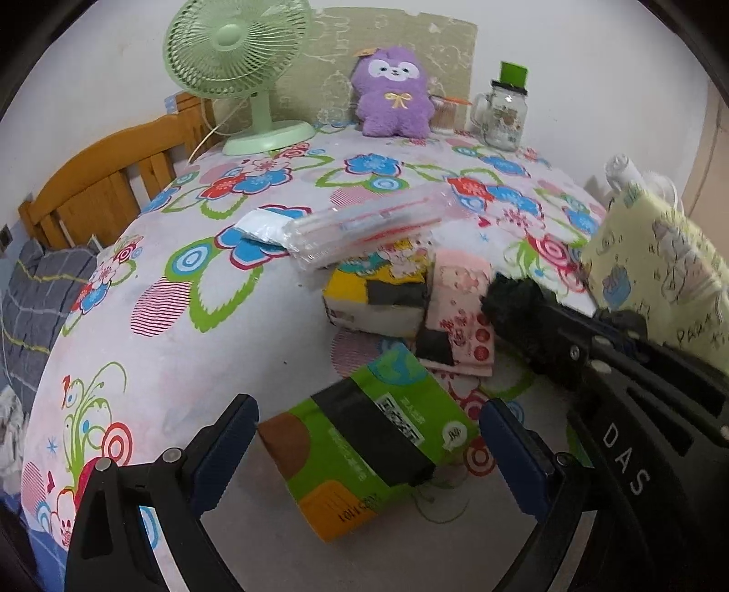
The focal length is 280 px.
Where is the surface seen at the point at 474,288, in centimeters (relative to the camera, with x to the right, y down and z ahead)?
(6.7, -1.8, 16.5)

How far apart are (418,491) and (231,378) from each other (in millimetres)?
109

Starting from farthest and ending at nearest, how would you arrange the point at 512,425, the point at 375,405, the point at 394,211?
the point at 394,211
the point at 375,405
the point at 512,425

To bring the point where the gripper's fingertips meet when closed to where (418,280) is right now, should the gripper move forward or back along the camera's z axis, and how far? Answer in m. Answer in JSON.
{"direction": "forward", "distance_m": 0.019}

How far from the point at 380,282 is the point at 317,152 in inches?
12.49

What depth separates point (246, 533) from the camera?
0.284ft

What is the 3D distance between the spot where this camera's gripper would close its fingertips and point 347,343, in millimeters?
32

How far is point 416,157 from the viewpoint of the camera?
0.344 m

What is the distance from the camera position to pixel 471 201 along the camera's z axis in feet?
0.860

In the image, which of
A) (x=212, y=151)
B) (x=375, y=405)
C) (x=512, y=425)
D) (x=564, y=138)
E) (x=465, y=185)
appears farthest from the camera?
(x=564, y=138)

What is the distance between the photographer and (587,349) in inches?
3.48

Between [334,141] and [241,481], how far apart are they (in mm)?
469

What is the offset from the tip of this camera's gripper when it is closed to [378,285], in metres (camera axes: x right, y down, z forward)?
(0.006, -0.052, 0.015)

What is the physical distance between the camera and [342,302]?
141 millimetres

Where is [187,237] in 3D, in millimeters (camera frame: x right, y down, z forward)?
(-174, -78, 221)

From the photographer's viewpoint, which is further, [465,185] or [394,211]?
[465,185]

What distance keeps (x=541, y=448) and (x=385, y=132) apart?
491mm

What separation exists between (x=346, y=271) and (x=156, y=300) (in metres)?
0.152

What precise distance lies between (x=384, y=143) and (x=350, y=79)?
0.224 m

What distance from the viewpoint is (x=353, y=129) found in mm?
458

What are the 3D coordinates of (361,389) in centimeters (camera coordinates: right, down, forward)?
(-0.2, 2.8, 10.9)

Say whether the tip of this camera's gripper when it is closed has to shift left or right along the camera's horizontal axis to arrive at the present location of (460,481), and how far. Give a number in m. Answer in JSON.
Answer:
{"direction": "right", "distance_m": 0.042}

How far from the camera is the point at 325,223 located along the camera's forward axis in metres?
0.155

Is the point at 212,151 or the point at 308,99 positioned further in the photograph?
the point at 308,99

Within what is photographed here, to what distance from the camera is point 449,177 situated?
30.1 centimetres

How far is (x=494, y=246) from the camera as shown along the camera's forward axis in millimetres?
213

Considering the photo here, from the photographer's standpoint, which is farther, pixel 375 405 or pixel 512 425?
pixel 375 405
